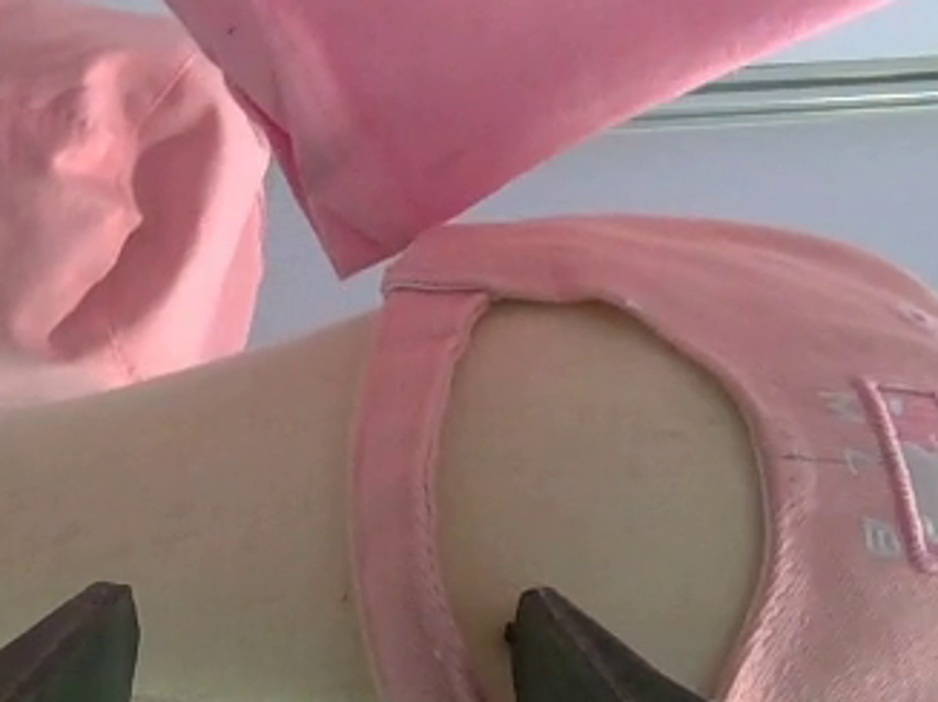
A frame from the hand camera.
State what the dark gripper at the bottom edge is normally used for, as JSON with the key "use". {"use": "grasping and holding objects"}
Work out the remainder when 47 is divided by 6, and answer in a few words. The remainder is 5
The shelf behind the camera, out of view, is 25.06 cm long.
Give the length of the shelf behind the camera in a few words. 25.06 cm
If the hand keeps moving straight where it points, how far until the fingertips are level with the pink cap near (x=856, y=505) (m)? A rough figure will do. about 0.02m
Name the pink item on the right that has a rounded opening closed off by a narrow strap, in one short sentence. It is a fabric cap, seen from the back.
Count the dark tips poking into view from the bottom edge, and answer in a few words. Two dark tips
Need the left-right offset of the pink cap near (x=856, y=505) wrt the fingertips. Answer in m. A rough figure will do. 0.08m to the right
